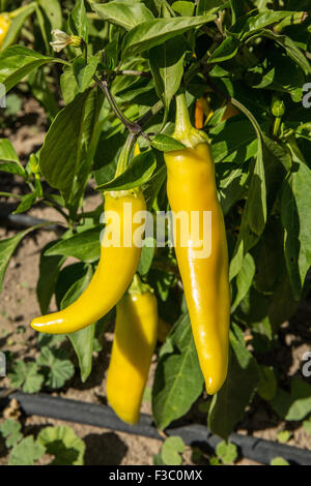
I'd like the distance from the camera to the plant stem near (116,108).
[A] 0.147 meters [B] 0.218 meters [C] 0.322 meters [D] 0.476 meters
[D]
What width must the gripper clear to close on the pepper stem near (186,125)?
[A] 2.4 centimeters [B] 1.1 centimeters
[B]
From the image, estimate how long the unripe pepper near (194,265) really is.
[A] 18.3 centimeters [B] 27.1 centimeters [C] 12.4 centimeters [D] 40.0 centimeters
[A]
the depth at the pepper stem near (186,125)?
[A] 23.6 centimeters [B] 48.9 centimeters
[B]
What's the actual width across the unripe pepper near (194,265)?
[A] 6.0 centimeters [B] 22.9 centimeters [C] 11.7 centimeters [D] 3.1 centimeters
[D]
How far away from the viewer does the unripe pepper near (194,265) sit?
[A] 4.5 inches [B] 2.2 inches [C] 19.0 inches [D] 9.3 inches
[C]
